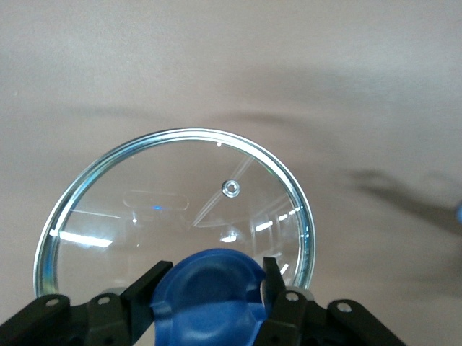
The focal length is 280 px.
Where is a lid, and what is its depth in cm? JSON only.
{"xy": [172, 194], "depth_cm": 33.4}
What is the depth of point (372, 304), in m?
0.41
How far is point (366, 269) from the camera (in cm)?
38.7
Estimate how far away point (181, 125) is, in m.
0.31
